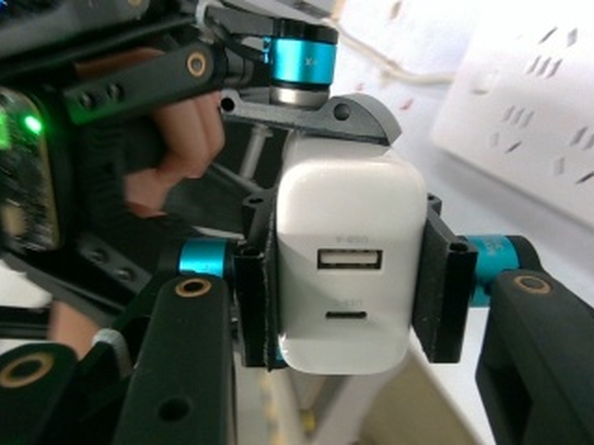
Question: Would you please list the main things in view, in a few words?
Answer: White USB charger, black-and-teal gripper, hand, white power strip, green-lit circuit board

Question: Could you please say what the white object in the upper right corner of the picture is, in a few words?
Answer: A power strip with sockets

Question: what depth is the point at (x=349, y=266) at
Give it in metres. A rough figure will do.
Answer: 0.09

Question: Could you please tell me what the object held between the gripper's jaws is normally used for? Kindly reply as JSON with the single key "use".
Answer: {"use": "charging electronic devices"}

